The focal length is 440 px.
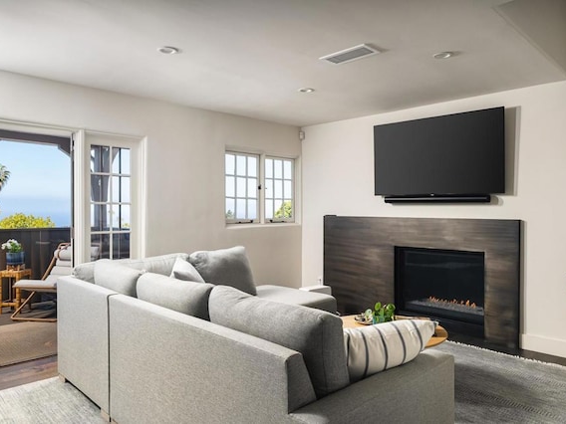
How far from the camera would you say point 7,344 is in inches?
164

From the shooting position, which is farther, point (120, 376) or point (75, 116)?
point (75, 116)

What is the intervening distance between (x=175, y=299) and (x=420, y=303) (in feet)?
11.6

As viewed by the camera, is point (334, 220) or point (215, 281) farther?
point (334, 220)

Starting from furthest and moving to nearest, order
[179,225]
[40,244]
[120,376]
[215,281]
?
[40,244] → [179,225] → [215,281] → [120,376]

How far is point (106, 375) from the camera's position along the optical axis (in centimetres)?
264

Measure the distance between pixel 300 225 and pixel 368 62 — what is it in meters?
3.16

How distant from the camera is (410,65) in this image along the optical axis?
349 centimetres

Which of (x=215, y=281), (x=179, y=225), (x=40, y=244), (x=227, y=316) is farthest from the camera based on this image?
(x=40, y=244)

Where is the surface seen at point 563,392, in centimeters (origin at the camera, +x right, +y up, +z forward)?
(198, -128, 305)

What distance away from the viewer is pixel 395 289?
509 cm

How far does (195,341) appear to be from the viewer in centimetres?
192

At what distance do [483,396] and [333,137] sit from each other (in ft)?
12.2

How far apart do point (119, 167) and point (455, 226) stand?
3594 millimetres

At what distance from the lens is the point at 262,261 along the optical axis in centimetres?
577

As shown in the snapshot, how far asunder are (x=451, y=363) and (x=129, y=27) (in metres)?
2.66

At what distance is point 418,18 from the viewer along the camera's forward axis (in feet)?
8.55

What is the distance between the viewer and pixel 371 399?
1.54 m

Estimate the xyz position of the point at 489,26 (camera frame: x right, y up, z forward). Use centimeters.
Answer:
(130, 117, 272)

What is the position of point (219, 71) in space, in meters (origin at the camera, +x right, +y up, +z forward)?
(-0.53, 1.19, 3.68)

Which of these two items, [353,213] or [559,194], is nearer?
[559,194]

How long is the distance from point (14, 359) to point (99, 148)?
207 cm

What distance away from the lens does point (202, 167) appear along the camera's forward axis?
5120 mm
